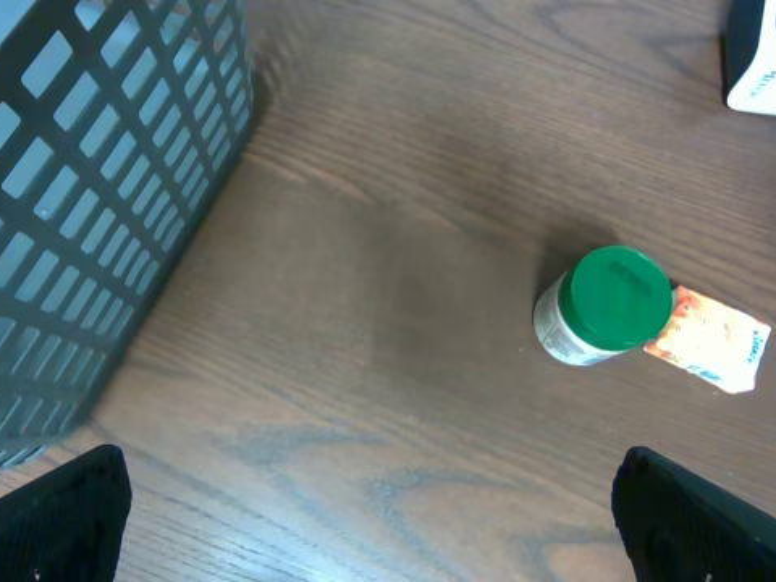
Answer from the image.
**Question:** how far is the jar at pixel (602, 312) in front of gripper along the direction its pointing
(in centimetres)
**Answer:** Roughly 22.0 centimetres ahead of the tips.

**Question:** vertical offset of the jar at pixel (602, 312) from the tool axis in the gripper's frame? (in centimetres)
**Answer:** Move 8.5 centimetres down.

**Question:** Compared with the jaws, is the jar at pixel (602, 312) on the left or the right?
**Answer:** For the jar at pixel (602, 312), it's right.

